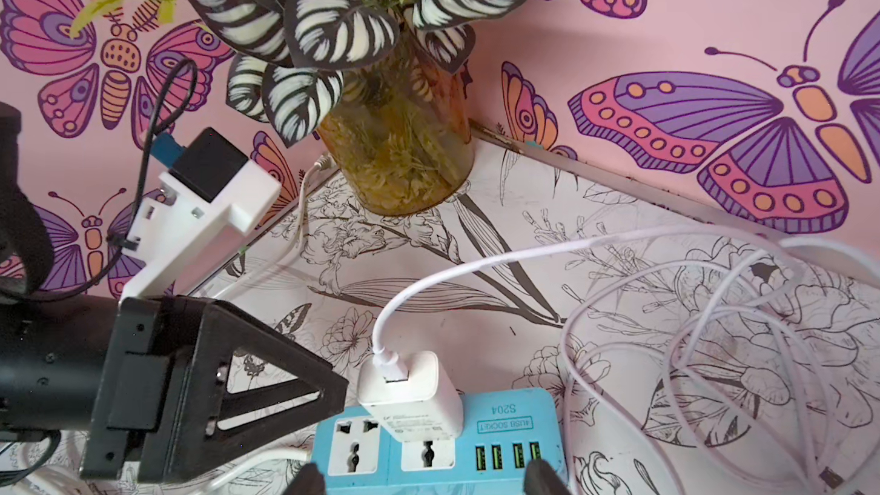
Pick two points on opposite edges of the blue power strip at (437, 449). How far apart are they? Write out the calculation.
Real span ≈ 15.4 cm
Opposite edges: (314, 462), (560, 438)
Apparent span = √((560 − 314)² + (462 − 438)²) = 247 px
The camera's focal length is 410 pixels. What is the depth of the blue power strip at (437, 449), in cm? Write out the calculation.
Distance from the camera = focal length × real span ÷ apparent span = 410 × 15.4 ÷ 247 = 25.6 cm
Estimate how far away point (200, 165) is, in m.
0.201
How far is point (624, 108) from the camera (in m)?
0.354
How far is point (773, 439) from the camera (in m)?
0.220
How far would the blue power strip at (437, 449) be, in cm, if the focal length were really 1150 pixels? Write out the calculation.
Distance from the camera = focal length × real span ÷ apparent span = 1150 × 15.4 ÷ 247 = 71.7 cm
